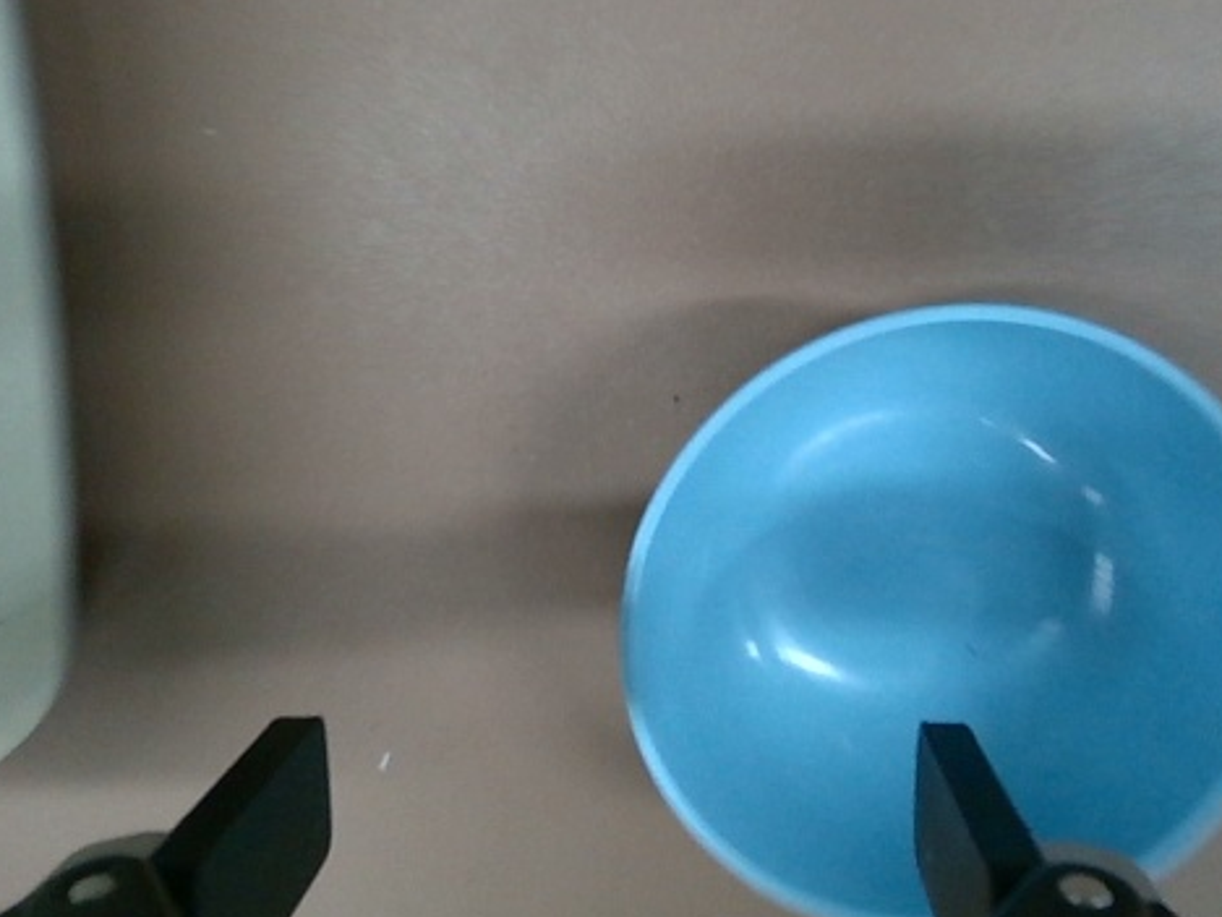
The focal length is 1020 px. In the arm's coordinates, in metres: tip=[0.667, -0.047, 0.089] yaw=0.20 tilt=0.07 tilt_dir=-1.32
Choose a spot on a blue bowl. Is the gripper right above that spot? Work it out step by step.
Blue bowl: at (985, 518)
Going straight down, the gripper lands at: (633, 665)
Error right in the picture ≈ 0.082 m
Error up in the picture ≈ 0.021 m
Picture right, in the arm's axes = (cos(yaw), sin(yaw)) = (cos(0.20), sin(0.20)) = (0.980, 0.199)
Picture up, in the arm's axes = (-sin(yaw), cos(yaw)) = (-0.199, 0.980)
Move = error right × picture right + error up × picture up = 0.082 × (0.980, 0.199) + 0.021 × (-0.199, 0.980) = (0.076, 0.037) m
New position = tip + move = (0.667, -0.047) + (0.076, 0.037) = (0.743, -0.010) m
Distance to move = √(0.076² + 0.037²) = 0.085 m
Lined up (within 0.02 m)? 0.085 ≥ 0.02, so no
